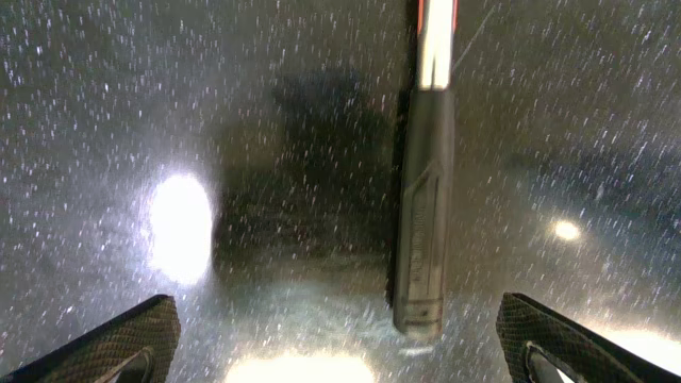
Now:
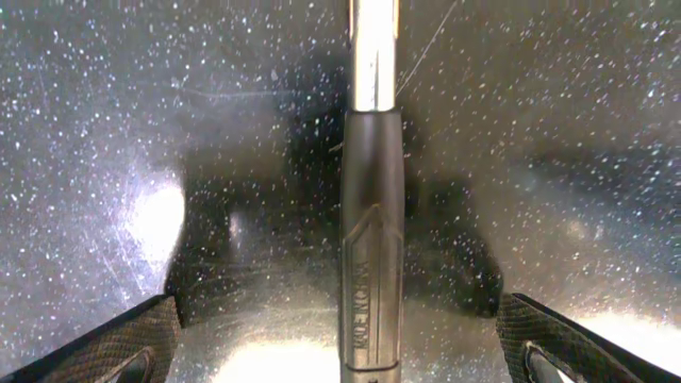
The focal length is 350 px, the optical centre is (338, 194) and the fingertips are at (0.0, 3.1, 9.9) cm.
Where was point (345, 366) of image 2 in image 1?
[399, 299]
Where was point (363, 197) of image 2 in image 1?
[425, 154]
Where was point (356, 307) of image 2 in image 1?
[413, 248]
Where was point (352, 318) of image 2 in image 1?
[409, 257]
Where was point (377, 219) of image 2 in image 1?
[435, 173]
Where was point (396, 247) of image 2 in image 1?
[447, 199]
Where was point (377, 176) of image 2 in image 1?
[436, 137]
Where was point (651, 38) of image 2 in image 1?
[642, 35]
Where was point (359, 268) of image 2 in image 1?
[418, 214]
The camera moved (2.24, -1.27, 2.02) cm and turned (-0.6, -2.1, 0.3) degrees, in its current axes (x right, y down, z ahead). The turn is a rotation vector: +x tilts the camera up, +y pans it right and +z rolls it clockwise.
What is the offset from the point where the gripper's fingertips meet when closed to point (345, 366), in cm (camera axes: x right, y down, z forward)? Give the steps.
Same point in image 1: (399, 299)
Lens distortion: small
With the camera's turn undone = (399, 299) rotated by (0.6, 2.1, -0.3) degrees = (413, 295)
Disparity in y = 295 - 366 = -71 px
Pixels from centre = 295 - 194 = 101 px
Depth = (focal length × move down - pixels from centre × move ahead) / disparity = (350 × (-1.27) - 101 × 2.02) / (-71) = (-444.5 - 204.02) / (-71) = -648.52 / (-71) = 9.1 cm
Right of the camera = (x - centre x) × depth / focal length = (345 - 338) × 9.1 / 350 = 0.2 cm
Down from the camera = (y - centre y) × depth / focal length = (366 - 194) × 9.1 / 350 = 4.5 cm
From the fingertips = (right, down, depth) - fingertips = (0.2, 4.5, 9.1) - (0.0, 3.1, 9.9) = (0.2, 1.4, -0.8) cm
If I closed now, would that point be between the fingertips? yes
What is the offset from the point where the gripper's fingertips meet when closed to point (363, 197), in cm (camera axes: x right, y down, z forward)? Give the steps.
Same point in image 1: (425, 154)
Lens distortion: small
With the camera's turn undone = (425, 154) rotated by (0.6, 2.1, -0.3) degrees = (439, 149)
Disparity in x = 439 - 363 = 76 px
Pixels from centre = 439 - 338 = 101 px
Depth = (focal length × move right - pixels from centre × move ahead) / disparity = (350 × 2.24 - 101 × 2.02) / 76 = (784 - 204.02) / 76 = 579.98 / 76 = 7.6 cm
Right of the camera = (x - centre x) × depth / focal length = (363 - 338) × 7.6 / 350 = 0.5 cm
Down from the camera = (y - centre y) × depth / focal length = (197 - 194) × 7.6 / 350 = 0.1 cm
From the fingertips = (right, down, depth) - fingertips = (0.5, 0.1, 7.6) - (0.0, 3.1, 9.9) = (0.5, -3.0, -2.3) cm
If I closed now, would that point be between the fingertips? no
